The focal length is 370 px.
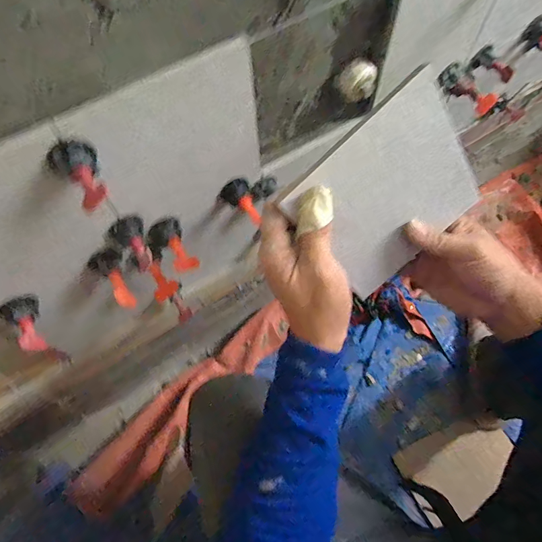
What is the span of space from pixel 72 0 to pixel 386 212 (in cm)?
26.5

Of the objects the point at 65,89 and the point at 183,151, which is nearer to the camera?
the point at 65,89

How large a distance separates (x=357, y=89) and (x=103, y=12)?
25.0cm

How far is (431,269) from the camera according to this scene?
0.370 meters

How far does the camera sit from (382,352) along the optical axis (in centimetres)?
86.1

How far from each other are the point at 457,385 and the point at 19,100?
0.918 m

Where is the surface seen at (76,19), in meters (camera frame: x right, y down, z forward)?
(-0.113, -0.146, 0.218)

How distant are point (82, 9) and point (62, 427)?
0.745 meters

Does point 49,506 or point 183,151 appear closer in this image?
point 183,151

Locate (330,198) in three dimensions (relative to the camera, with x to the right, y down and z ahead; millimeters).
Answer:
(46, -56, 289)

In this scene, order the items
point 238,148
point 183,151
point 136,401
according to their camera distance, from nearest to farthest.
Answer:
point 183,151
point 238,148
point 136,401

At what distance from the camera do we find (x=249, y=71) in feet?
0.978

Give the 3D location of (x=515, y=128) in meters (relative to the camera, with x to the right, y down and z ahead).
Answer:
(0.606, -0.354, 0.928)

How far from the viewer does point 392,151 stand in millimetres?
303

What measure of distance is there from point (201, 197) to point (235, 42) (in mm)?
150

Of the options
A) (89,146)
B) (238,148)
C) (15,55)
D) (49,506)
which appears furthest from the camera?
(49,506)

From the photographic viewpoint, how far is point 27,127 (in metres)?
0.240

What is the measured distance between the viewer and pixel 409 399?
834 mm

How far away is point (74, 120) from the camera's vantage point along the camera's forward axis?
0.825 ft

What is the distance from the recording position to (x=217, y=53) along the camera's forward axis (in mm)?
278

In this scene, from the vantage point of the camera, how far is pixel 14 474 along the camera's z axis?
2.095 ft

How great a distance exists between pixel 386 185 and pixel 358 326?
23.37 inches

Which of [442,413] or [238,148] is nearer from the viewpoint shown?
[238,148]
